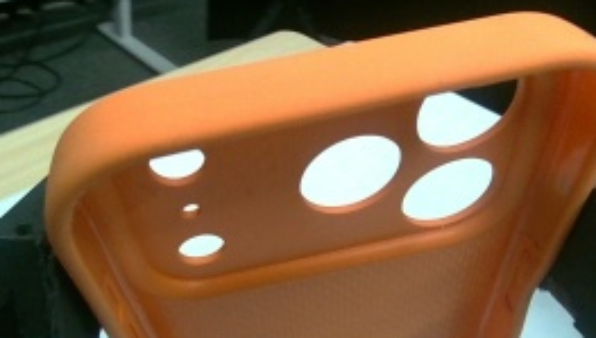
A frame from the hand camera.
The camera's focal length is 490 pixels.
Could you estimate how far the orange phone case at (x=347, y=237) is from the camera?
0.082 metres.

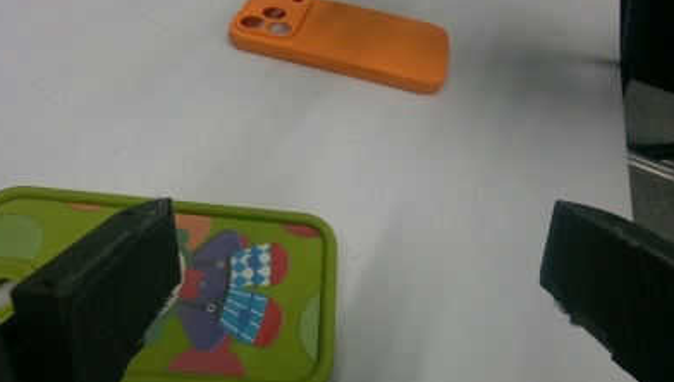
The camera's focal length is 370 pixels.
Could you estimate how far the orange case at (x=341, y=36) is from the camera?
0.263 metres.

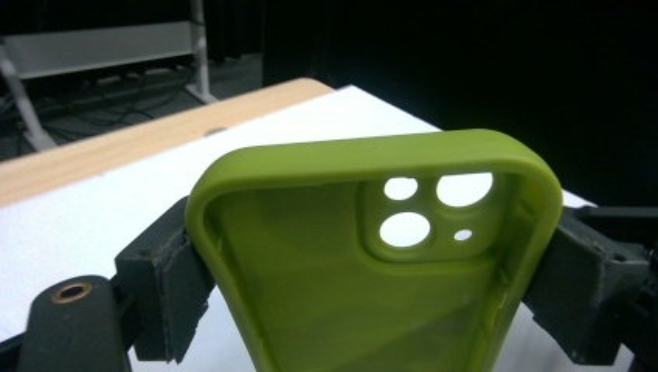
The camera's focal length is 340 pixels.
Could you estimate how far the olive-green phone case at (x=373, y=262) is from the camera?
0.087 metres.

